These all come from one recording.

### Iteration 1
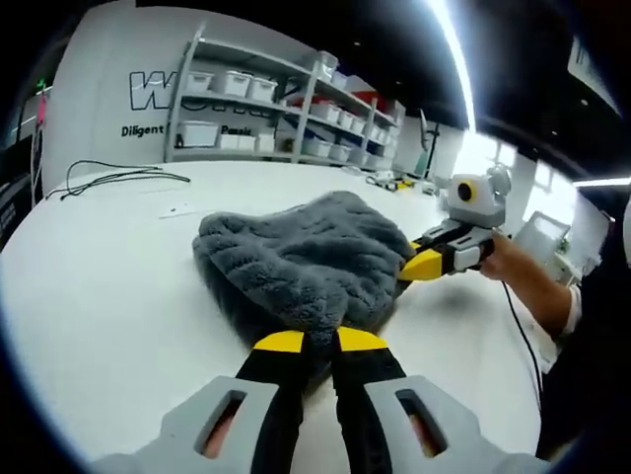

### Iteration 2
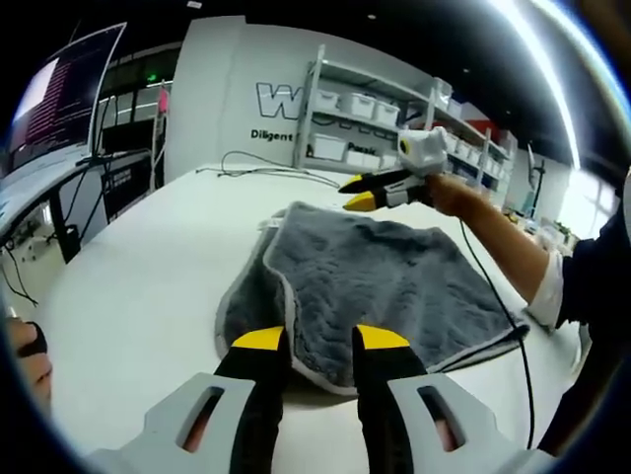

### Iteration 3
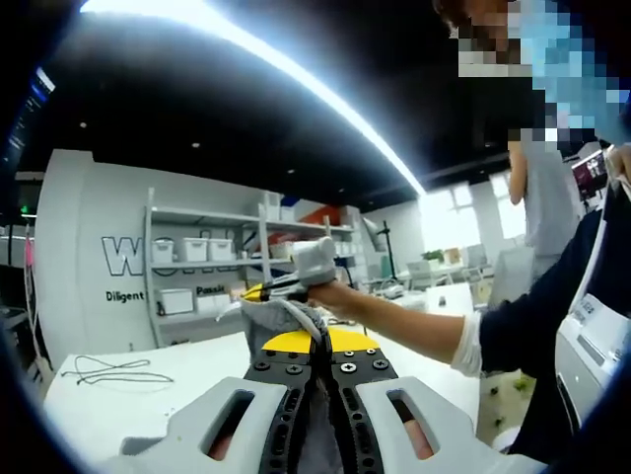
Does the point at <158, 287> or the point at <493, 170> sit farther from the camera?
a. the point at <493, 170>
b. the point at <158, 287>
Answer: a. the point at <493, 170>
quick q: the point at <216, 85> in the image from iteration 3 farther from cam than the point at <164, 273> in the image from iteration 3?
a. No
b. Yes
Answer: a. No
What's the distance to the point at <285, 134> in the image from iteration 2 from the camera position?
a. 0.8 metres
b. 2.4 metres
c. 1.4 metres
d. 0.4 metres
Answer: b. 2.4 metres
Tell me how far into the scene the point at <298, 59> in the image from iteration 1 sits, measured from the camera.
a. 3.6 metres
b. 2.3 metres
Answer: b. 2.3 metres
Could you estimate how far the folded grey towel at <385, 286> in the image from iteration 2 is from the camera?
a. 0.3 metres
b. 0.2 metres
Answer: b. 0.2 metres
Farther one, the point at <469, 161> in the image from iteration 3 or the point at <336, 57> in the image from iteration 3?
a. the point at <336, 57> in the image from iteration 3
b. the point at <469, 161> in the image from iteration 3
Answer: b. the point at <469, 161> in the image from iteration 3
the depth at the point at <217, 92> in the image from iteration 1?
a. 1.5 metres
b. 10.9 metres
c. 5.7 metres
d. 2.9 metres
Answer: a. 1.5 metres
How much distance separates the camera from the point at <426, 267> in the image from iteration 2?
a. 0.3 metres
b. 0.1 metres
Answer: a. 0.3 metres
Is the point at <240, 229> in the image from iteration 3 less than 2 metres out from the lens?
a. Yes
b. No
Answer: b. No
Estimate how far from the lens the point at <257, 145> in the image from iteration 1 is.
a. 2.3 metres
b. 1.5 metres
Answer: a. 2.3 metres
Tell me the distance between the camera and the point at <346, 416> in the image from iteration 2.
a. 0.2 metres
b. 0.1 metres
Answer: b. 0.1 metres
